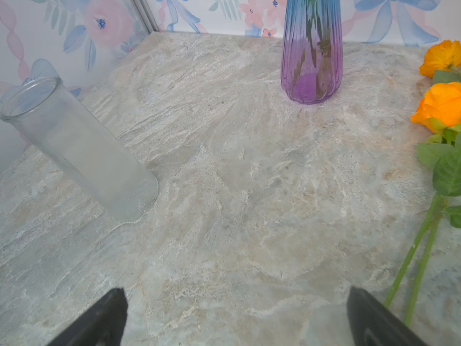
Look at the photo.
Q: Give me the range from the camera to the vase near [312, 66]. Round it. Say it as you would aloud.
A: thirty-seven centimetres
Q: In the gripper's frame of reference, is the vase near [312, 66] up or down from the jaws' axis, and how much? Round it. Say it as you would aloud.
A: five centimetres up
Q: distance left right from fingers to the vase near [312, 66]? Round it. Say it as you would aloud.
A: twelve centimetres to the right
